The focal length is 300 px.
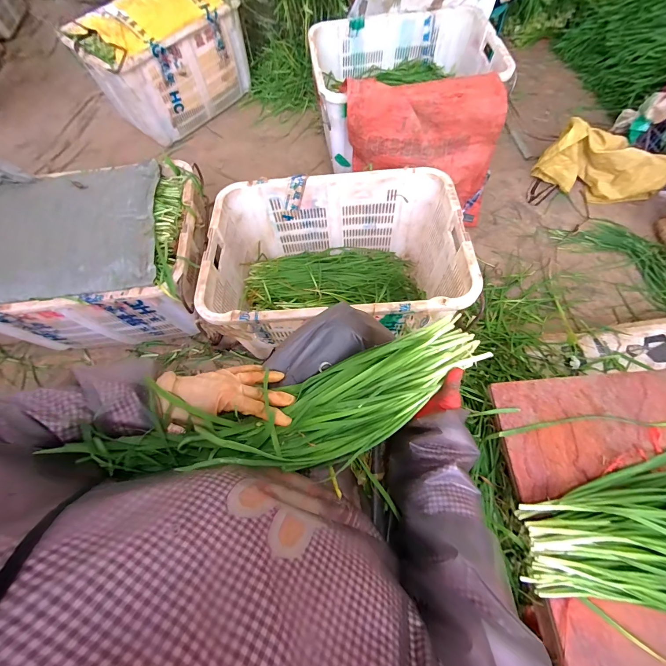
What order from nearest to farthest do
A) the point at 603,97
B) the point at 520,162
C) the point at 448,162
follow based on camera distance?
the point at 448,162, the point at 520,162, the point at 603,97

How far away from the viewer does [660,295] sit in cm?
114.2

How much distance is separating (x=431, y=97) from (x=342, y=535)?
126.3 centimetres

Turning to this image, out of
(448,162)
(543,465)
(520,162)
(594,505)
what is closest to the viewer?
(594,505)

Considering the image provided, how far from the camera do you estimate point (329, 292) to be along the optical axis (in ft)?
3.313

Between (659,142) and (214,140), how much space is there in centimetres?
205.0

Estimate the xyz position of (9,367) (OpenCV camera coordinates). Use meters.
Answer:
(-1.175, 0.127, 1.097)

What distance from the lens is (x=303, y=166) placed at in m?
1.367

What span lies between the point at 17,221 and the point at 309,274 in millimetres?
804

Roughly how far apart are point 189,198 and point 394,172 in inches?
23.73

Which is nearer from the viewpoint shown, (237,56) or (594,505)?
(594,505)

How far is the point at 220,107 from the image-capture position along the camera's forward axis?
155.4 cm

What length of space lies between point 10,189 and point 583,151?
200.1 centimetres

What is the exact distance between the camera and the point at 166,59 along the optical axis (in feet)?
4.046

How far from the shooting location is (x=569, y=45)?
65.04 inches

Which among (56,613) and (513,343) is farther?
(513,343)

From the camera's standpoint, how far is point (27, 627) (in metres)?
0.152

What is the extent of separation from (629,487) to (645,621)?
7.15 inches

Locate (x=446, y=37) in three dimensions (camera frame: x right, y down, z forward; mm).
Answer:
(491, -1281, 1307)

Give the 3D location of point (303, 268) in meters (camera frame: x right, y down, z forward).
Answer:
(-0.103, -0.225, 1.059)

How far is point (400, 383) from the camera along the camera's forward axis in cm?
42.0

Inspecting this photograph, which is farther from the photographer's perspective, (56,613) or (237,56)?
(237,56)

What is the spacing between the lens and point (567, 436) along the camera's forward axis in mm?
549
